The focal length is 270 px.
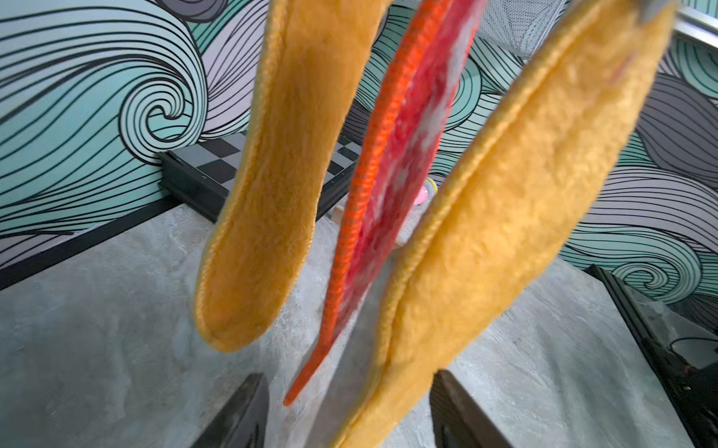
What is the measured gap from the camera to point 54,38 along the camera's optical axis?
0.669 feet

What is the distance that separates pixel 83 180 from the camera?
26.1 cm

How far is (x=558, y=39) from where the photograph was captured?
0.211 feet

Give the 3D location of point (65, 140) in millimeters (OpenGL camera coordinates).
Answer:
(-263, 70, -236)

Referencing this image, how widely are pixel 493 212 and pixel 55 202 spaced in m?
0.367

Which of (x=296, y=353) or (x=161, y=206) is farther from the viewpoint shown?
(x=161, y=206)

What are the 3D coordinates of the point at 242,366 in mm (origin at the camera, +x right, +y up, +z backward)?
(-99, -114, -230)

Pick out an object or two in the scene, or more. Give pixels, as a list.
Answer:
- red insole (398, 146)

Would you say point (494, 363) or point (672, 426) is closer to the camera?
point (494, 363)

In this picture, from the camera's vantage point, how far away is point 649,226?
0.632 meters

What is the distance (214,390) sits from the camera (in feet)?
0.687

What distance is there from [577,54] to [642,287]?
2.946 feet

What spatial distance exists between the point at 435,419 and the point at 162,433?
0.648 ft

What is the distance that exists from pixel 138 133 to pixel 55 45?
94 mm

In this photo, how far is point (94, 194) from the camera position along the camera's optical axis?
0.276 m

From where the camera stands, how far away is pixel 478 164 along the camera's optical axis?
0.235ft

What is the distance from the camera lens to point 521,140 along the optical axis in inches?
2.76
